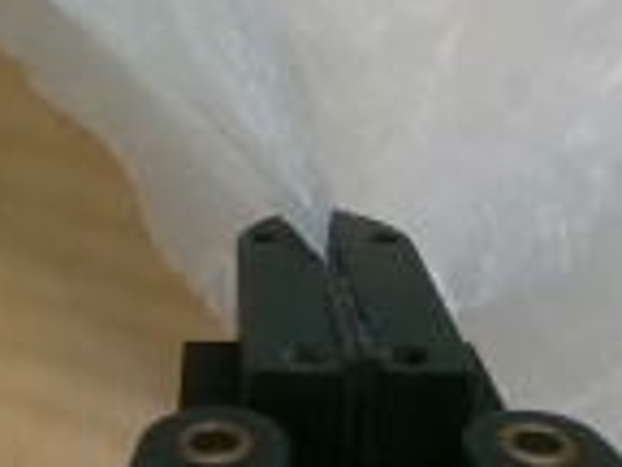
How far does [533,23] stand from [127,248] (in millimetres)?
93

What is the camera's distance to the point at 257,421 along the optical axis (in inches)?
2.88

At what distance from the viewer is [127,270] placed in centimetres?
15.4

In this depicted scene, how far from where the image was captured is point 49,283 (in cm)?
15.2

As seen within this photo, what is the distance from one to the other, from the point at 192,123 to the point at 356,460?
6.2 cm

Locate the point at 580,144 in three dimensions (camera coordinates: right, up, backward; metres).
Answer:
(0.047, 0.016, -0.169)

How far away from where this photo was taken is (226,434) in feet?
0.238

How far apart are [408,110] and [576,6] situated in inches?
1.78

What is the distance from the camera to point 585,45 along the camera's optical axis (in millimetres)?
186

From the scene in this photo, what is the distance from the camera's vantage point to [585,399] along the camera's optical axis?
14.1 cm

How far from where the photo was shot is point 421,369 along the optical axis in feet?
0.256

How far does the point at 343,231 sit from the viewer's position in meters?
0.108

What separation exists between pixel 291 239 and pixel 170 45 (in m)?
0.051

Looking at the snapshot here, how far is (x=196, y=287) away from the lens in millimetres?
148

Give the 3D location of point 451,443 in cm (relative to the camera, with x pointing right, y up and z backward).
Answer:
(1.1, -1.7, -7.8)

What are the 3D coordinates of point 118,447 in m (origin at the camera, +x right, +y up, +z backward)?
(-0.028, -0.031, -0.134)
